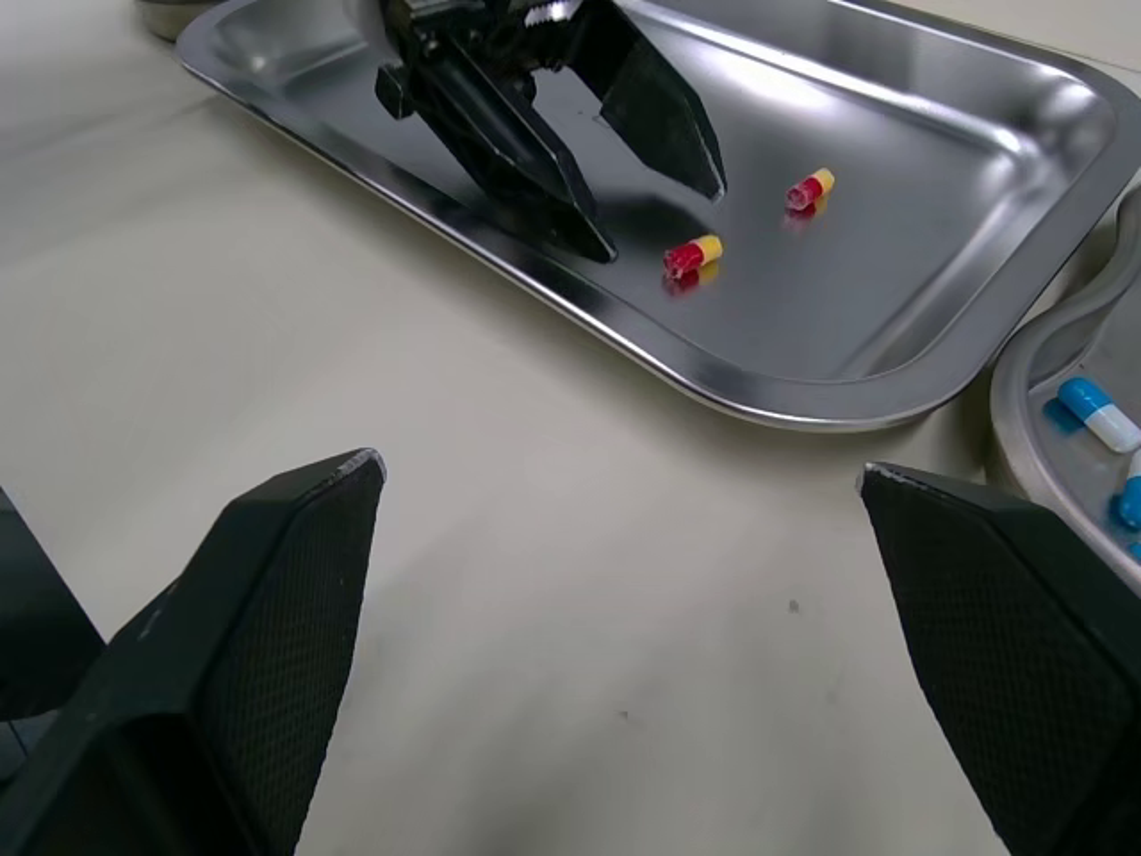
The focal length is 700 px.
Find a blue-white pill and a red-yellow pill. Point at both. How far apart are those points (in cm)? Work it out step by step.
Blue-white pill: at (1079, 393), depth ≈ 16.6 cm
Red-yellow pill: at (690, 257), depth ≈ 20.3 cm
Difference across the image ≈ 9.7 cm
Depth difference = 20.3 - 16.6 = 3.7 cm
Total distance = √(difference across the image² + depth difference²) = √(9.7² + 3.7²) = 10.4 cm
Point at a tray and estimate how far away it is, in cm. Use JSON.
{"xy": [981, 150], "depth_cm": 24.6}
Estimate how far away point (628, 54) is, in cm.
22.0
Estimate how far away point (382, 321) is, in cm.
19.7
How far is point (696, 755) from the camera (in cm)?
12.7
